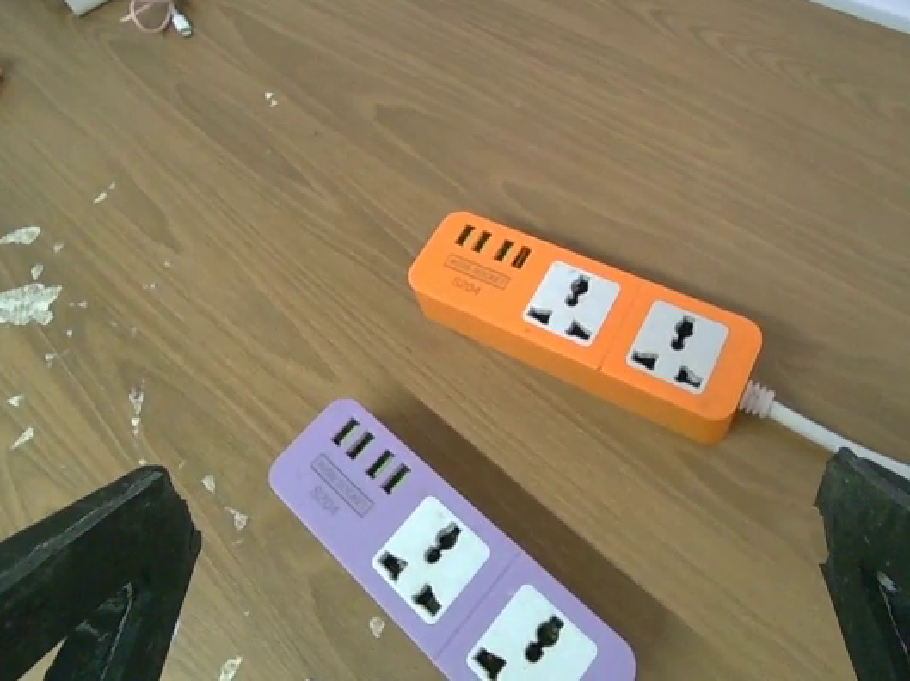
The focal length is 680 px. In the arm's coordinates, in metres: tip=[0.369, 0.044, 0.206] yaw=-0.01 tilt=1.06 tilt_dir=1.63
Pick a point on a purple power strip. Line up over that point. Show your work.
Purple power strip: pixel (487, 613)
Spot straight below the gripper: (567, 630)
Error right in the picture ≈ -0.028 m
Error up in the picture ≈ 0.007 m
Picture right, in the arm's axes = (cos(yaw), sin(yaw)) = (cos(-0.01), sin(-0.01)) = (1.000, -0.010)
Picture up, in the arm's axes = (-sin(yaw), cos(yaw)) = (0.010, 1.000)
Move = error right × picture right + error up × picture up = -0.028 × (1.000, -0.010) + 0.007 × (0.010, 1.000) = (-0.028, 0.007) m
Target = tip + move = (0.369, 0.044) + (-0.028, 0.007) = (0.341, 0.051) m
Length of the move = √((-0.028)² + 0.007²) = 0.029 m
Already lined up (within 0.02 m)? 0.029 ≥ 0.02, so no
